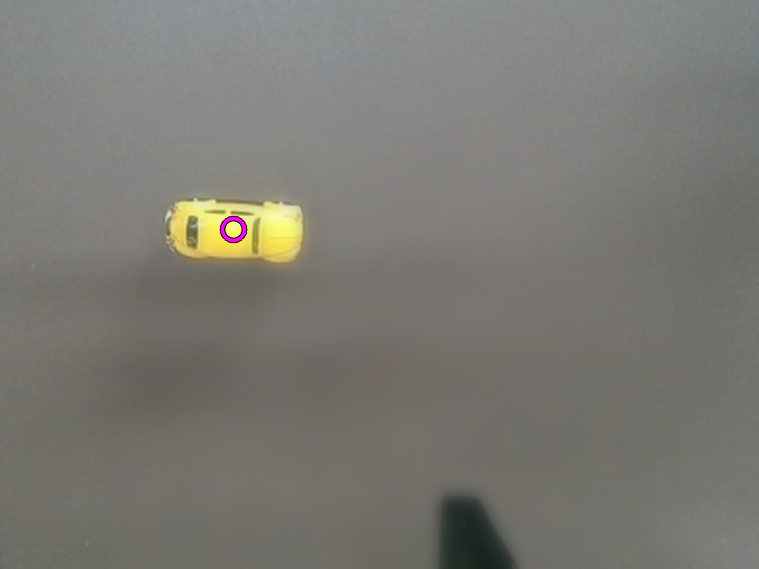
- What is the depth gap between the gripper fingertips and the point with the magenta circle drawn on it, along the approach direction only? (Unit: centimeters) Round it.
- 42 centimeters
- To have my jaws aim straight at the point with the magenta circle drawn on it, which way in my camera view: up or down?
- Up
